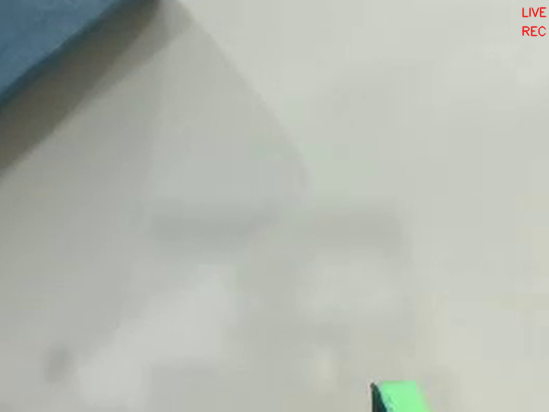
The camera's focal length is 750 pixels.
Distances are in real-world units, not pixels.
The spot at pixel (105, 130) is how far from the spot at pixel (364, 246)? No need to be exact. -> 10 cm.
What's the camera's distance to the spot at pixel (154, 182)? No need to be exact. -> 25 cm.
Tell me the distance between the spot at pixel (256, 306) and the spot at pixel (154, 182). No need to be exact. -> 5 cm.
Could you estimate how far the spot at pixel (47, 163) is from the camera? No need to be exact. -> 25 cm.
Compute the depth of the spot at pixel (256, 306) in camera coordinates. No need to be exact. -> 25 cm.
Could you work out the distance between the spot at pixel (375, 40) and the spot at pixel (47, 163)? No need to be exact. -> 12 cm.
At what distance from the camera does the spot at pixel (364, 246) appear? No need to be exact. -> 25 cm.
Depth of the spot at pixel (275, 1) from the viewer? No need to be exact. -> 26 cm.
